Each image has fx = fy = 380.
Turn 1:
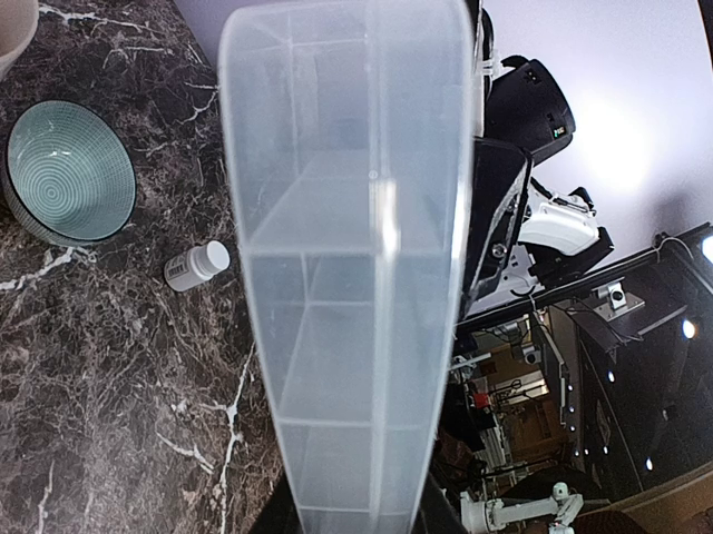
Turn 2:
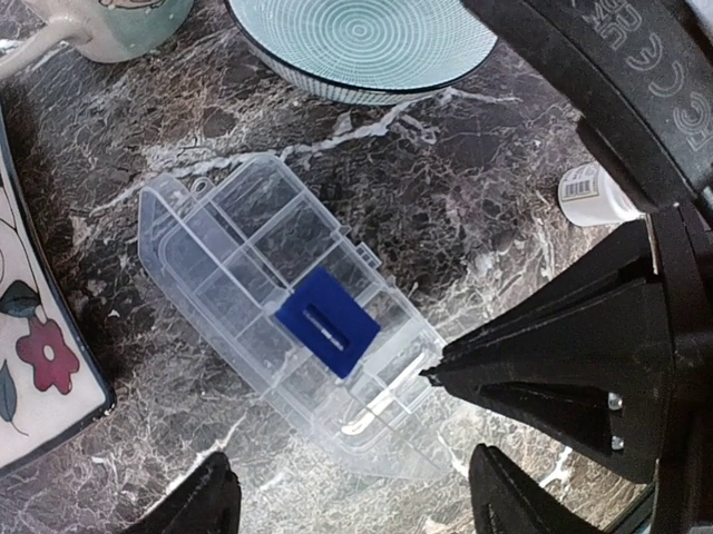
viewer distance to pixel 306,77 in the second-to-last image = 40 mm
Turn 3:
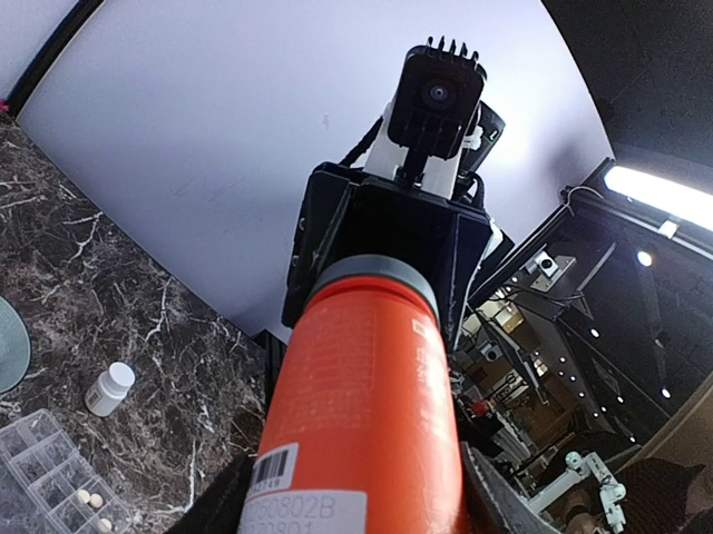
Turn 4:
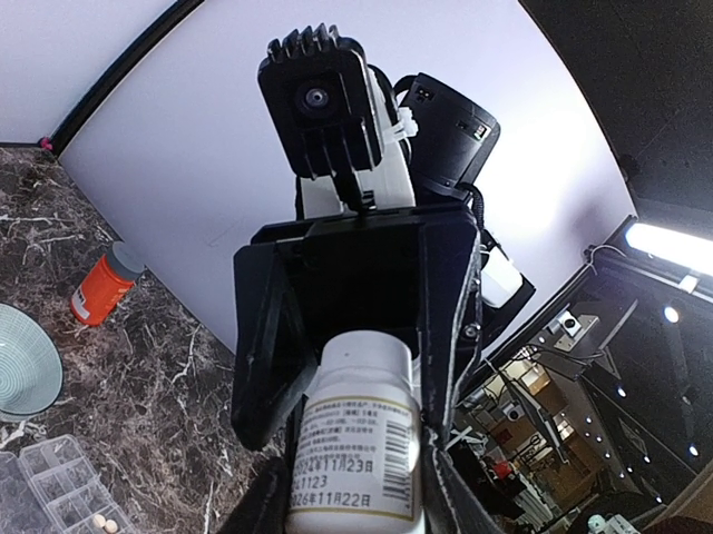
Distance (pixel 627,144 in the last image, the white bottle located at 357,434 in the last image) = 3220 mm
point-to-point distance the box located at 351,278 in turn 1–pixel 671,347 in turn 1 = 4975 mm
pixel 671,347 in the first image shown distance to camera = 3223 mm
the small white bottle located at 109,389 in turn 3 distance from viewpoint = 304 mm
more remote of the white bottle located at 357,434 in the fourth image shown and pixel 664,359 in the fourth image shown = Pixel 664,359 in the fourth image shown
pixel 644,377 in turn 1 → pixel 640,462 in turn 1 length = 1211 mm
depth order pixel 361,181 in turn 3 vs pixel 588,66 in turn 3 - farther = Pixel 588,66 in turn 3
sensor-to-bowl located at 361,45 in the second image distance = 160 mm
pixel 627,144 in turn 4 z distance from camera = 2272 mm
